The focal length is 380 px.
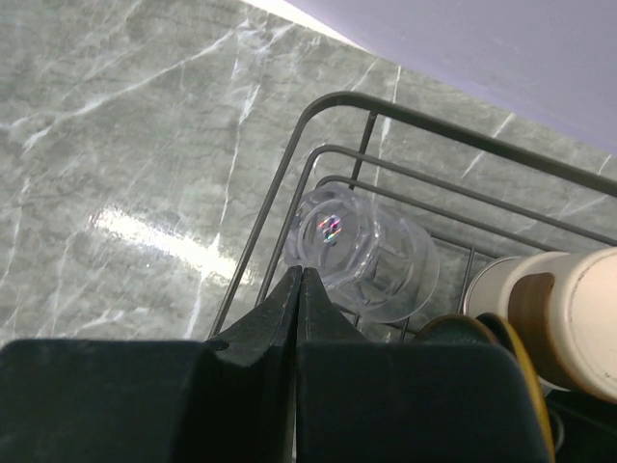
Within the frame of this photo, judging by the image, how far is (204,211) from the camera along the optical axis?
10.02 inches

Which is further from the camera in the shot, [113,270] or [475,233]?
[475,233]

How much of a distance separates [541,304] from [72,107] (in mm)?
306

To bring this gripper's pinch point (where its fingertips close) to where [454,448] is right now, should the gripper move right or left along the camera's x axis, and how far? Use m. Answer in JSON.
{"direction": "right", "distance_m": 0.016}

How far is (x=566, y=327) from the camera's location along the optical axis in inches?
6.08

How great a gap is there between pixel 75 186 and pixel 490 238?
0.29m

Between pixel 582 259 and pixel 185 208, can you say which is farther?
pixel 185 208

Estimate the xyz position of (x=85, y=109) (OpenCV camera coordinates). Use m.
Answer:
(-0.159, -0.083, 0.259)

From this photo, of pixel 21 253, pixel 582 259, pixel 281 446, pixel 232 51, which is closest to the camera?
pixel 281 446

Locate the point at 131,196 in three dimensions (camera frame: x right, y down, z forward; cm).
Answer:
(-12.3, -2.2, 25.2)

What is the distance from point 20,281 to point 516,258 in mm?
313

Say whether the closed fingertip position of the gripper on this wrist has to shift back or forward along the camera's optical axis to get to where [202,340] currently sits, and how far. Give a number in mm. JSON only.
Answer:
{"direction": "forward", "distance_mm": 93}

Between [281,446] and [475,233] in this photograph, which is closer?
[281,446]

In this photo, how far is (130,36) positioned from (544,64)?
285 millimetres

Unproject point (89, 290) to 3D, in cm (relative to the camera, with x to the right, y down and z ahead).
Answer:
(-14.5, 3.9, 24.1)

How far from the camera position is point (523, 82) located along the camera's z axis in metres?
0.27

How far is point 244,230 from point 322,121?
9.5cm

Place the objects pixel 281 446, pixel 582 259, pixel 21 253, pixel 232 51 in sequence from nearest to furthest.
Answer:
1. pixel 281 446
2. pixel 582 259
3. pixel 21 253
4. pixel 232 51

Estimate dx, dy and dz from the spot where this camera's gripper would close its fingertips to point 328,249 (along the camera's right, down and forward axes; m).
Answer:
(0.011, -0.009, 0.025)

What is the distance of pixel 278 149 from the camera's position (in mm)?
265

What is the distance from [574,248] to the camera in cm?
27.1

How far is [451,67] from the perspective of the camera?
0.908ft

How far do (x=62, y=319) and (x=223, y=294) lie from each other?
0.10 meters

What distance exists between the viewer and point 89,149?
0.26m

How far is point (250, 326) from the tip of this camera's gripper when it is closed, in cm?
6.3

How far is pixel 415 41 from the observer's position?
0.27 m

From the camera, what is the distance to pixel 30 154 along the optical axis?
0.25 metres
